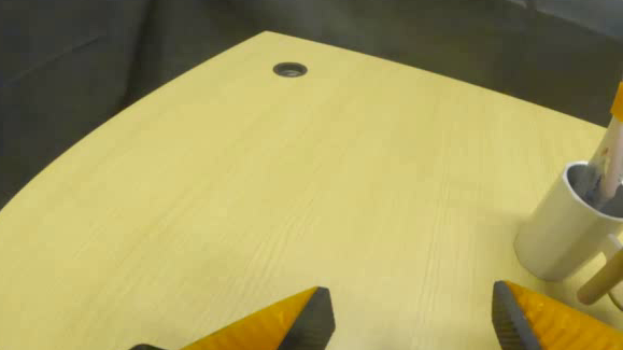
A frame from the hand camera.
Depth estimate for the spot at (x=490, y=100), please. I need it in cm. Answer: 57.0 cm
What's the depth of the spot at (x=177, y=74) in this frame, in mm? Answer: 1021 mm
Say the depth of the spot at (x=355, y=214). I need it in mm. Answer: 339 mm
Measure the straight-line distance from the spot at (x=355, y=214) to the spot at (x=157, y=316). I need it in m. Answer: 0.220 m
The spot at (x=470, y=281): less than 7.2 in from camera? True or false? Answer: false
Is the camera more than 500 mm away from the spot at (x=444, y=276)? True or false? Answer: false
